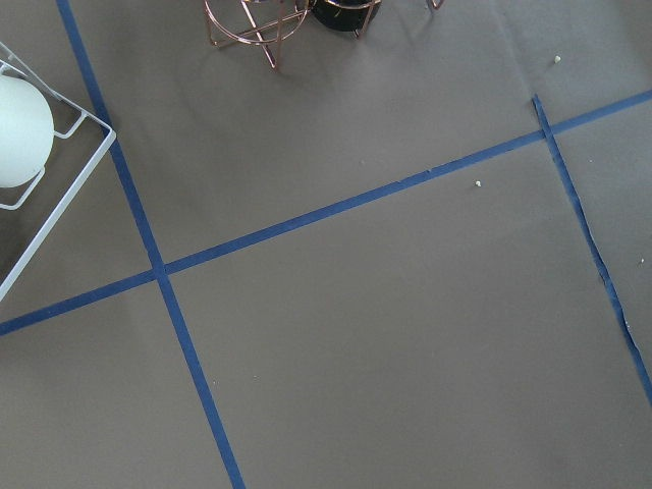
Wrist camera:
[request] Estimate the distance between the camera and the spot at (68, 291). I need it in centimeters.
[reply] 40.0
[request] Tell me the distance between the camera and the spot at (326, 221). I need it in centimeters.
[reply] 43.8
[request] So how far away from us is the spot at (89, 245) in this picture? I need it in centimeters.
[reply] 40.5
[request] camera to the spot at (125, 114) distance pls
I need it in centimeters.
[reply] 41.9
[request] Find the distance between the spot at (340, 384) and the camera. I need it in centimeters.
[reply] 42.7
[request] What's the z-distance of the spot at (482, 240) from the camera? I need it in centimeters.
[reply] 45.9
[request] What depth does the camera see the spot at (550, 380) at? I need it in centimeters.
[reply] 45.6
